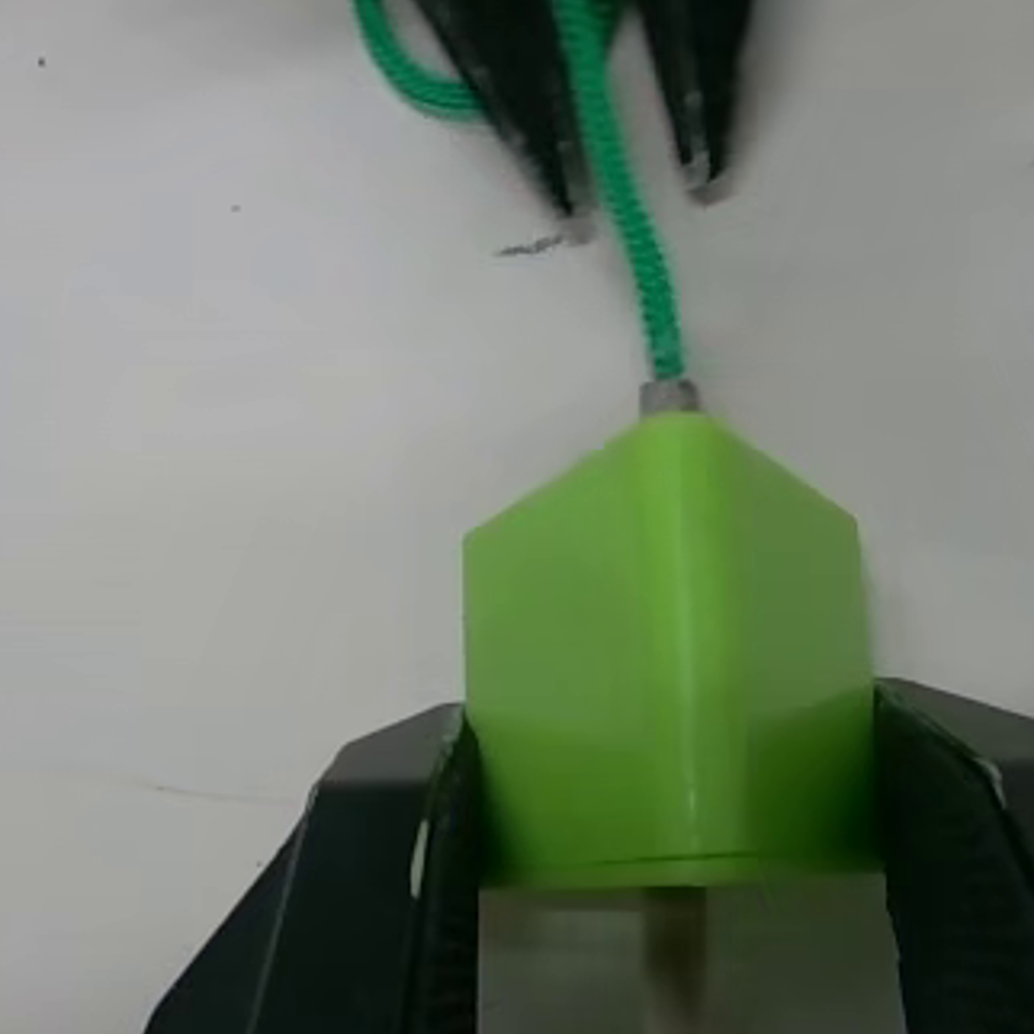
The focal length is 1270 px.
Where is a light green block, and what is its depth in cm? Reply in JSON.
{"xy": [669, 663], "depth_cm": 7.9}
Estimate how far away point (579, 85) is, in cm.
10.9
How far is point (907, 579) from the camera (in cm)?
10.3
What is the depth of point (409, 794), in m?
0.077
